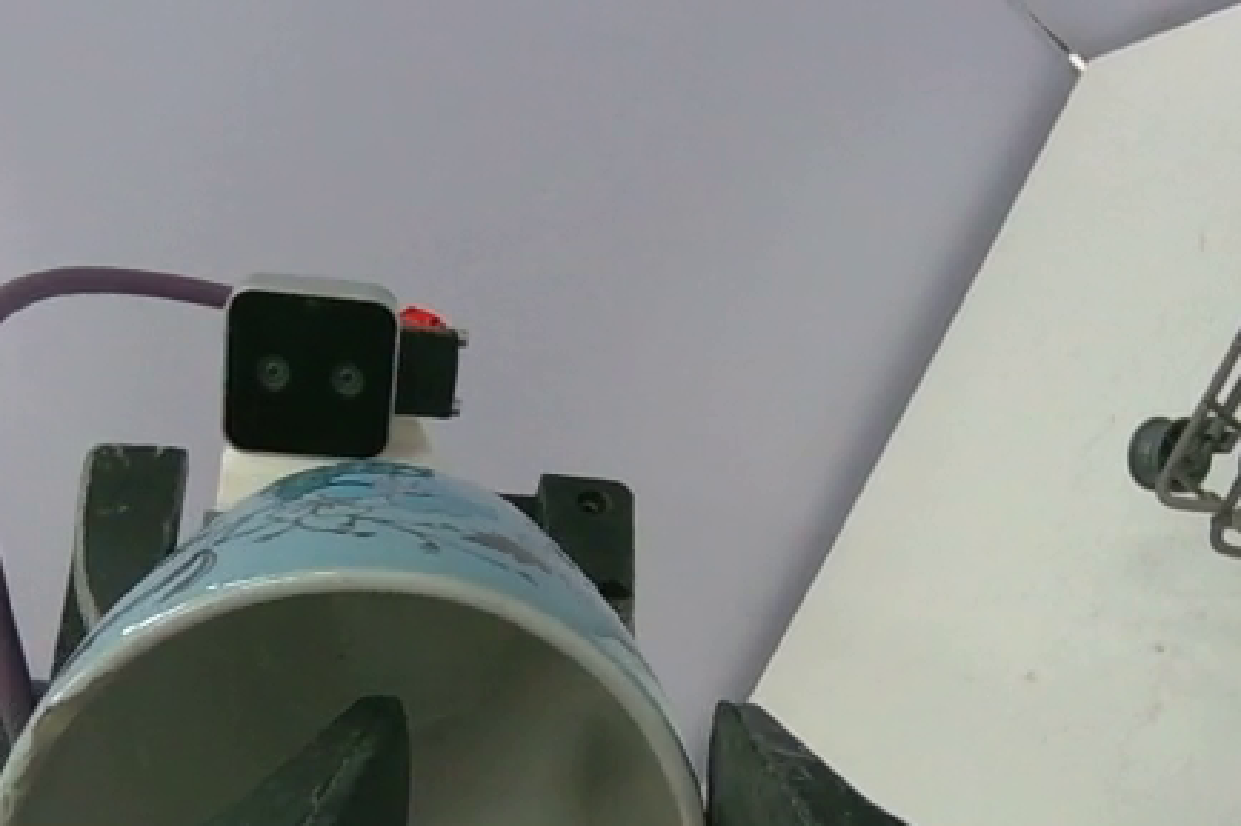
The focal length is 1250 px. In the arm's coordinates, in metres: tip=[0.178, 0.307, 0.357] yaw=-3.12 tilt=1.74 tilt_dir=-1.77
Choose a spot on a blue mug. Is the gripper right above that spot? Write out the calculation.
Blue mug: pixel (373, 584)
Spot straight below the gripper: (632, 765)
Offset right in the image ≈ 0.010 m, after correcting for the viewing angle (in raw pixels, the point is left of the landing spot)
Offset up in the image ≈ -0.009 m, after correcting for the viewing angle (in raw pixels, the point is above the landing spot)
Image right, in the arm's axes = (cos(yaw), sin(yaw)) = (cos(-3.12), sin(-3.12)) = (-1.000, -0.022)
Image up, in the arm's axes = (-sin(yaw), cos(yaw)) = (0.022, -1.000)
Move = offset right * image right + offset up * image up = 0.010 * (-1.000, -0.022) + (-0.009) * (0.022, -1.000) = (-0.010, 0.009) m
New position = tip + move = (0.178, 0.307) + (-0.010, 0.009) = (0.168, 0.316) m
Distance to move = sqrt((-0.010)^2 + 0.009^2) = 0.013 m
Lined up (within 0.02 m)? 0.013 < 0.02, so yes
